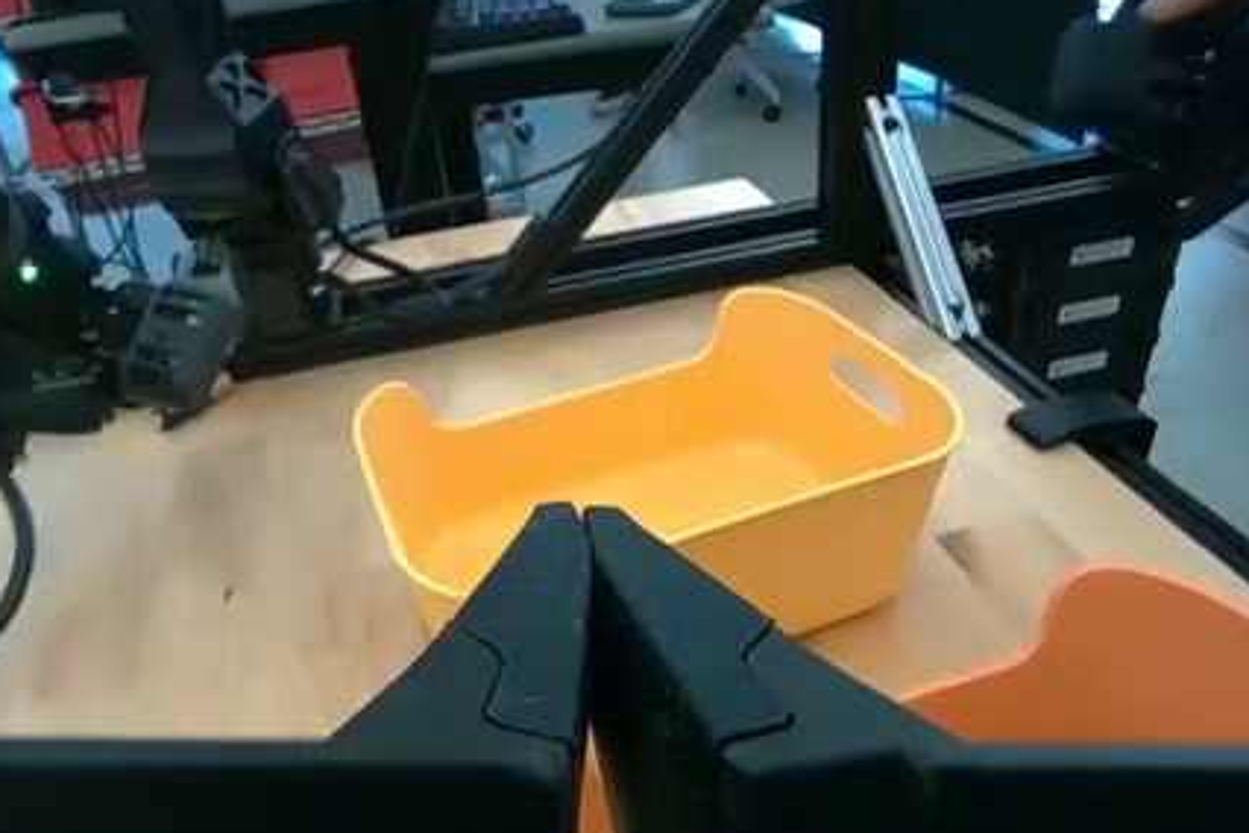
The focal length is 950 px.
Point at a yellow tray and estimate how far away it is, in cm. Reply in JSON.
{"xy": [766, 447], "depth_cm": 44.3}
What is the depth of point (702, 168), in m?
2.954
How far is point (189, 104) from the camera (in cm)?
47.9
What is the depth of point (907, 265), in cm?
54.5
